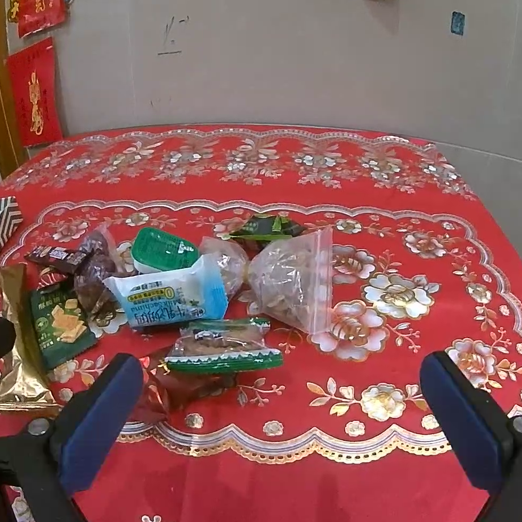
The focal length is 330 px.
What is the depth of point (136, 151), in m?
0.509
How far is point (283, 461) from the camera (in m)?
0.167
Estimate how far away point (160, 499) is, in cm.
14.1
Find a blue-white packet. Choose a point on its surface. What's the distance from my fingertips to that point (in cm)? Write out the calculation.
Where the fingertips would meet: pixel (282, 349), depth ≈ 12.9 cm
Blue-white packet: pixel (188, 293), depth ≈ 21.6 cm
Forward = object depth - fingertip depth = 21.6 - 12.9 = 8.7 cm
Right of the fingertips ≈ -6.3 cm
Down from the fingertips ≈ -1.3 cm
Total distance = sqrt(forward^2 + right^2 + down^2) = sqrt(8.7^2 + (-6.3)^2 + (-1.3)^2) = 10.8 cm
